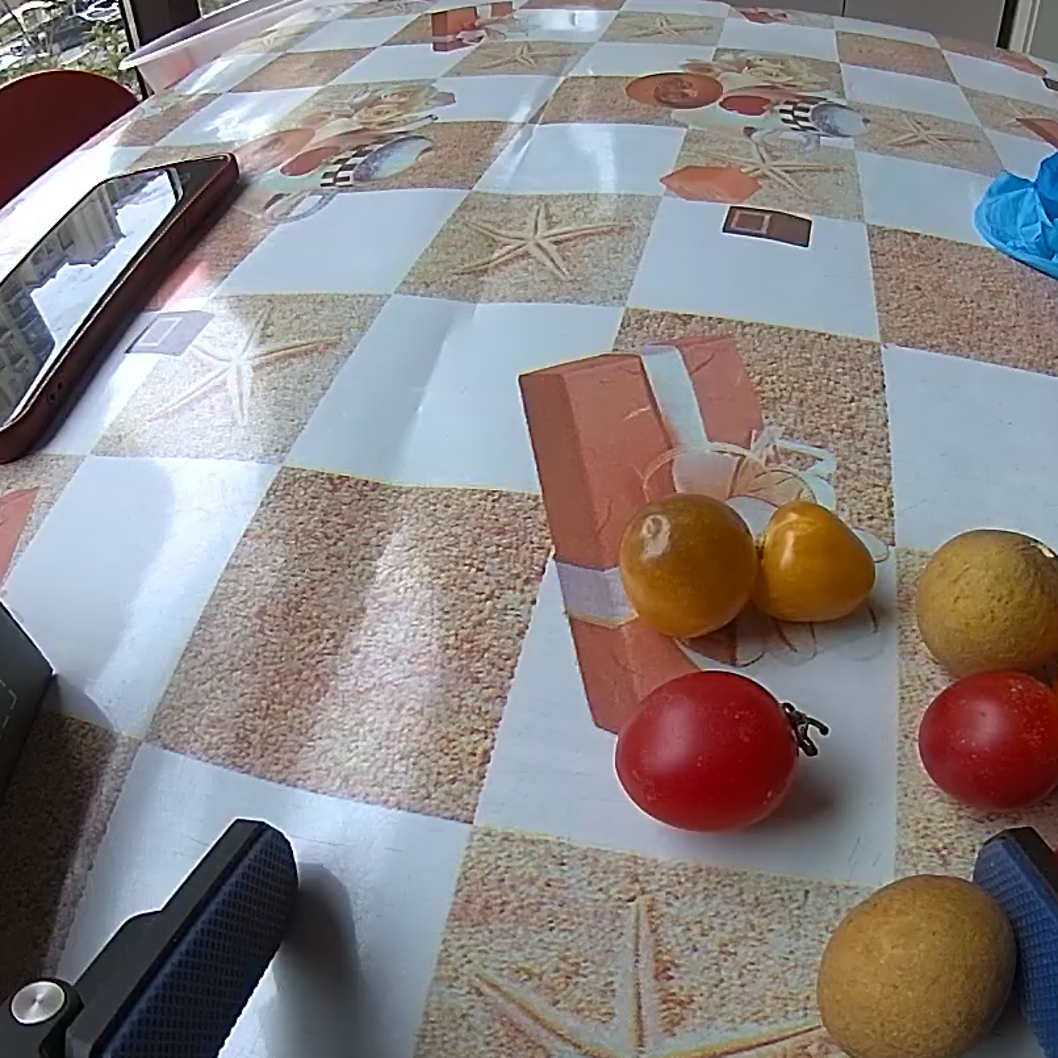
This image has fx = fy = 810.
### Under the rule 'ignore the tan round fruit @ column 919, row 966 unless it is the nearer of it and the phone to the lens', is the tan round fruit @ column 919, row 966 ignored?
no

### Tapping the bigger red tomato @ column 706, row 753 on its right side as the camera sees it: will that move the bigger red tomato @ column 706, row 753 away from the phone?
no

### Knock the phone into the small red tomato @ column 991, row 741: which way does the small red tomato @ column 991, row 741 go on camera, left or right?
right

### With depth measured from the camera, does `depth(the phone) > depth(the small red tomato @ column 991, row 741)` hold?
yes

### If a robot used the tan round fruit @ column 919, row 966's position as its estimate of where the bigger red tomato @ column 706, row 753 is, which way would that estimate be off in the image, right or left?
right

### Picture a shutter sliding down over the image from the top. Which gets covered first: the bigger red tomato @ column 706, row 753 or the phone?
the phone

